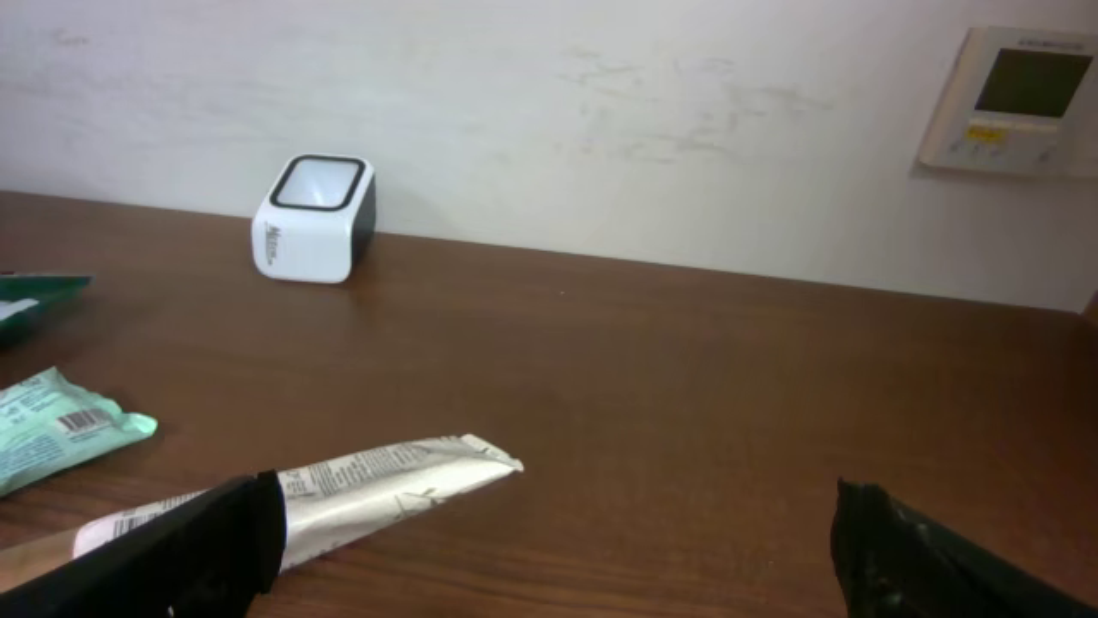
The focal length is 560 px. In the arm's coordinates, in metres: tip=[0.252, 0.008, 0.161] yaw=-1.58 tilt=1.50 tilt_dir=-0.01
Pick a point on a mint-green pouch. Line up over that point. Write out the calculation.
Mint-green pouch: at (66, 426)
Going straight down, the gripper lands: below the picture
Offset right in the picture ≈ -0.252 m
Offset up in the picture ≈ 0.165 m
Picture right, in the arm's axes = (cos(yaw), sin(yaw)) = (cos(-1.58), sin(-1.58)) = (-0.009, -1.000)
Picture up, in the arm's axes = (-sin(yaw), cos(yaw)) = (1.000, -0.009)
Move = offset right × picture right + offset up × picture up = -0.252 × (-0.009, -1.000) + 0.165 × (1.000, -0.009) = (0.167, 0.251) m
Goal = tip + move = (0.252, 0.008) + (0.167, 0.251) = (0.419, 0.259) m
Length of the move = √(0.167² + 0.251²) = 0.301 m
Lined up to begin with (within 0.02 m)? 0.301 ≥ 0.02, so no
